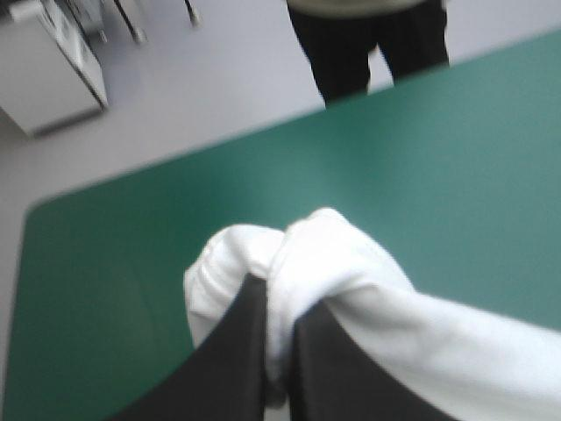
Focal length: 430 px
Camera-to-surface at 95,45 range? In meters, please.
2.86 m.
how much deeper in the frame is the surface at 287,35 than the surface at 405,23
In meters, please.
1.50 m.
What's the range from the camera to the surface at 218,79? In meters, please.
2.35 m.
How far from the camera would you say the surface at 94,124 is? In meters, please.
2.32 m.
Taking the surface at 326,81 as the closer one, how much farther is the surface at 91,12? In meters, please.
1.72 m.
